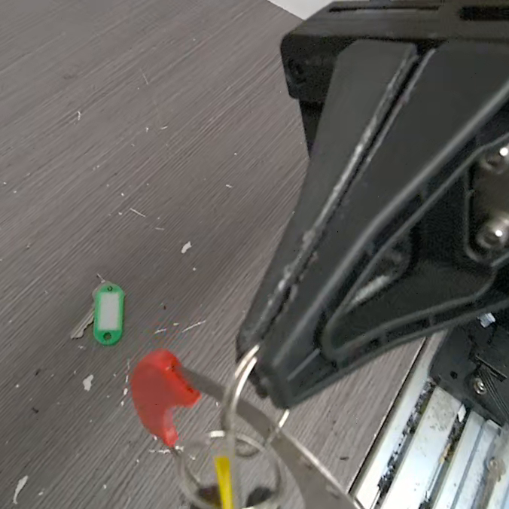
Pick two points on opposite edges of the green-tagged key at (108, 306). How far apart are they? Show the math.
True size ~ 5.0 cm
Opposite edges: (107, 346), (109, 282)
Size in the image = sqrt((109 - 107)**2 + (346 - 282)**2) = 64 px
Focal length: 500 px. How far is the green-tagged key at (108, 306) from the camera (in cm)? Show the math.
Distance from the camera = focal length * true size / size in the image = 500 * 5.0 / 64 = 39.1 cm
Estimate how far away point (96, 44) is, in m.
0.604
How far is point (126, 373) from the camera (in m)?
0.381
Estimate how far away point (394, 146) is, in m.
0.105
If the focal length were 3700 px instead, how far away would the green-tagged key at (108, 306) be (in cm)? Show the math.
Distance from the camera = focal length * true size / size in the image = 3700 * 5.0 / 64 = 289.1 cm
